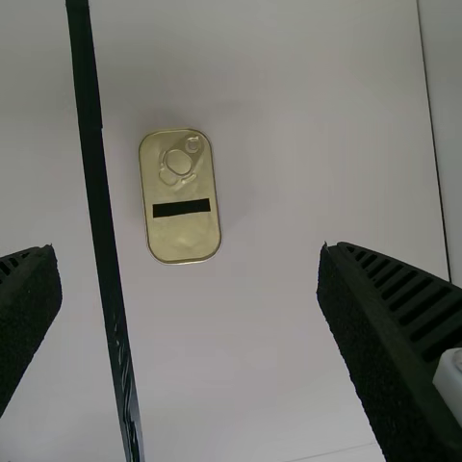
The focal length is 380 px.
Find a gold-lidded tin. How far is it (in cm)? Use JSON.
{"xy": [180, 201], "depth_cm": 28.4}
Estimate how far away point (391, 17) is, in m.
0.35
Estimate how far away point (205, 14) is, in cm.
33.3
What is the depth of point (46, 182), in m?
0.32
